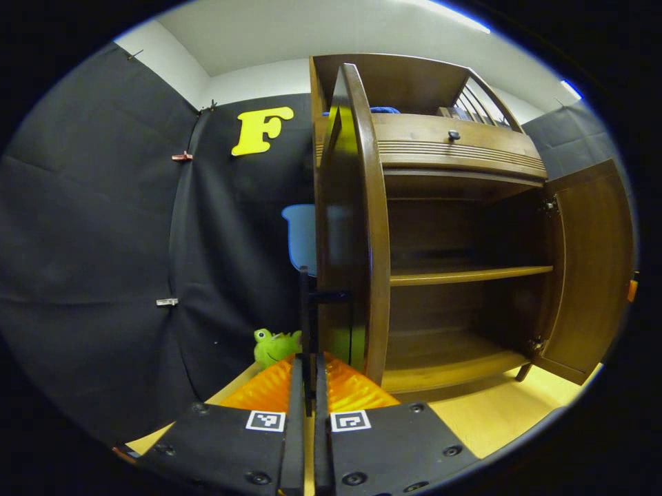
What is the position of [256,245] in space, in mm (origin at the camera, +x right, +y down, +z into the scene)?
(-303, -12, 868)

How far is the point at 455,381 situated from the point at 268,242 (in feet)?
2.766

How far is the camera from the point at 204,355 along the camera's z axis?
78.6 cm

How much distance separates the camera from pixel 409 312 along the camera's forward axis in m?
0.749

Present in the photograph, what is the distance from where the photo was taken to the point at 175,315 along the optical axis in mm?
731

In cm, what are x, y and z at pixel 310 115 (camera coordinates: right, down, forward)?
(-8.0, -74.2, 90.1)

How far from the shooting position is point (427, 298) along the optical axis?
0.744m

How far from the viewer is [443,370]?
0.437m

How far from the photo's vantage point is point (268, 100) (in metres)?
0.916

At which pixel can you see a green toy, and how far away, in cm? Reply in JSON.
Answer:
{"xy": [274, 346], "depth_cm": 48.7}

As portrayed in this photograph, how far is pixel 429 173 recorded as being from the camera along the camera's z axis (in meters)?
0.381

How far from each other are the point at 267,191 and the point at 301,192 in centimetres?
14.1

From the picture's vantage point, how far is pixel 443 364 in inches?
18.37

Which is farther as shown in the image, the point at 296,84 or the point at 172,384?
the point at 296,84

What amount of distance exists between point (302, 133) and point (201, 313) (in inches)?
40.81

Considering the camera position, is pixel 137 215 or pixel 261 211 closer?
pixel 137 215

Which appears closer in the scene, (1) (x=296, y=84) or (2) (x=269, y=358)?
(2) (x=269, y=358)

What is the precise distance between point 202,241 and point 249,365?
0.686 metres
